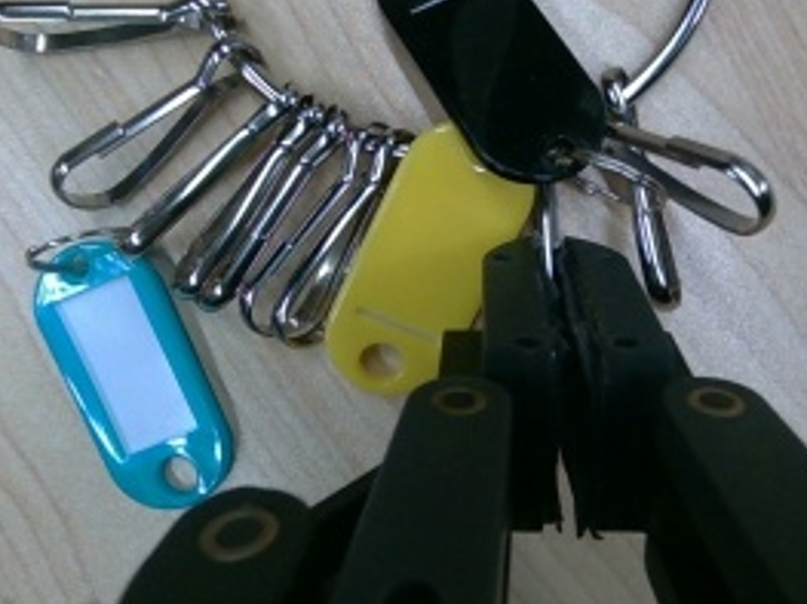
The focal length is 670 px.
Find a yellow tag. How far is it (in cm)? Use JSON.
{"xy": [437, 243], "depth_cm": 10.6}
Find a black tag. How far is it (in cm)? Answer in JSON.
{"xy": [489, 53], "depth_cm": 10.2}
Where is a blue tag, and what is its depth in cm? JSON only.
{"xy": [130, 378], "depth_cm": 11.0}
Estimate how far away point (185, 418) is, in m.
0.110
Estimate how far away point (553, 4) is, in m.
0.111
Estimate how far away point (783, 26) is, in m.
0.111
